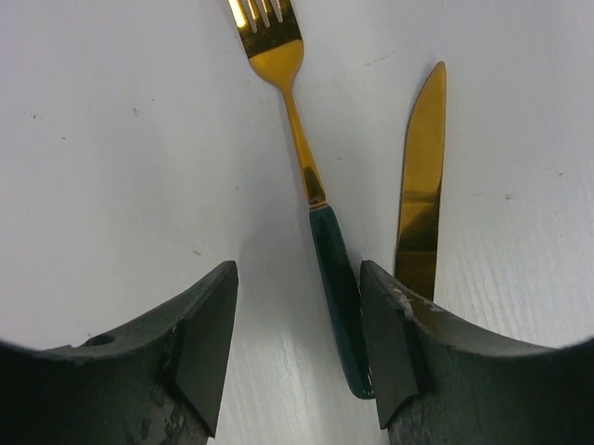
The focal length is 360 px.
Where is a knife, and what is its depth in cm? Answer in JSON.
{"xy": [421, 204], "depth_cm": 14.2}
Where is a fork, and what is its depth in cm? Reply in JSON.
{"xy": [320, 222], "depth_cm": 14.7}
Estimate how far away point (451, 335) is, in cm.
7.6
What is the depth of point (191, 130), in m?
0.157
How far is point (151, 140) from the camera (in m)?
0.161
